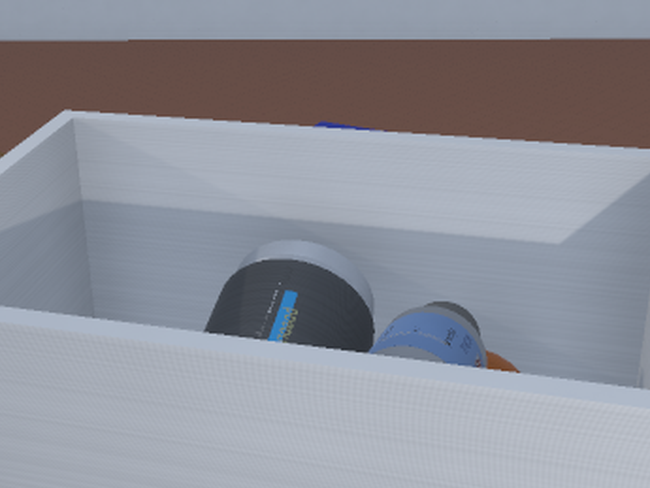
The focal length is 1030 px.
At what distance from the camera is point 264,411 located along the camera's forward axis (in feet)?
1.070

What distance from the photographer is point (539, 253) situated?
49.1cm

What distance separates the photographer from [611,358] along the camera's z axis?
19.98 inches

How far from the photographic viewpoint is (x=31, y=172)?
47.4cm

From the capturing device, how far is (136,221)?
1.744 feet

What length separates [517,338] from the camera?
514 millimetres

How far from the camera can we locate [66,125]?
1.661 ft

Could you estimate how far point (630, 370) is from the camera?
50.8cm
